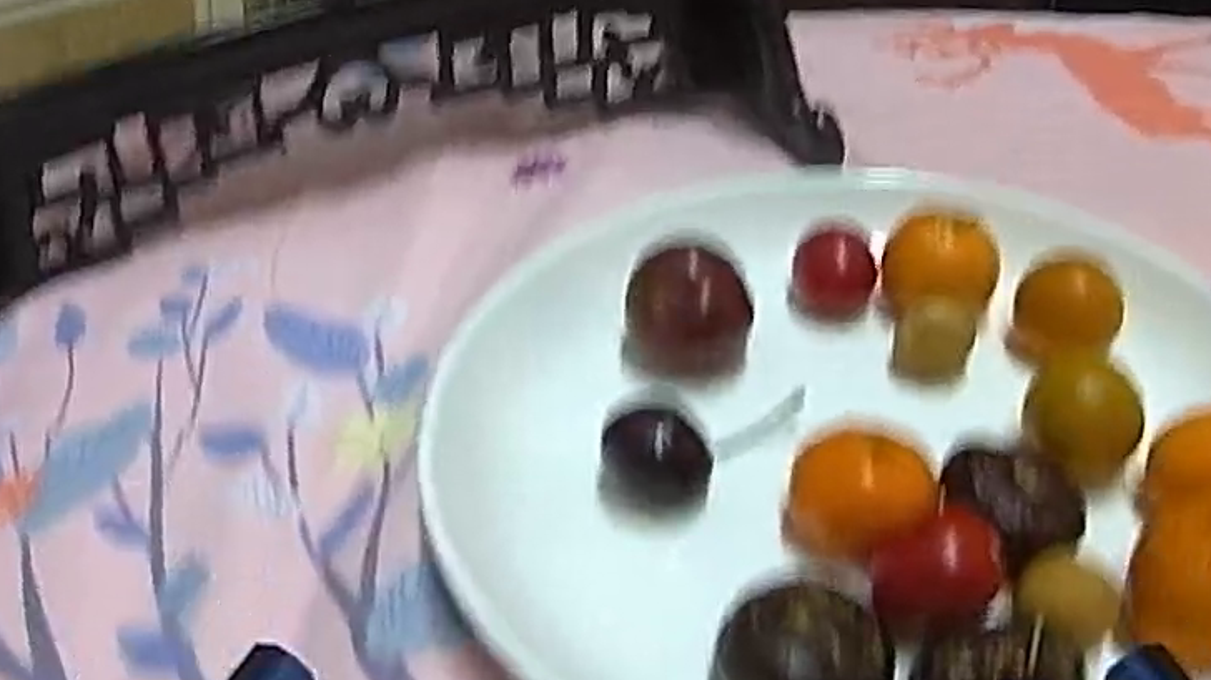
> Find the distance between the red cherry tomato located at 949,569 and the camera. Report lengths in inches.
About 8.7 inches.
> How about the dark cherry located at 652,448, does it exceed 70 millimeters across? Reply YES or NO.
NO.
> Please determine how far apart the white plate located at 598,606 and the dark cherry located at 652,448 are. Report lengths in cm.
About 4.4 centimeters.
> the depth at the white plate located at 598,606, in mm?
About 248 millimeters.
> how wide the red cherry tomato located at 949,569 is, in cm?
About 3.1 centimeters.
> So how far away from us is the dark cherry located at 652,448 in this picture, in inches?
About 10.4 inches.
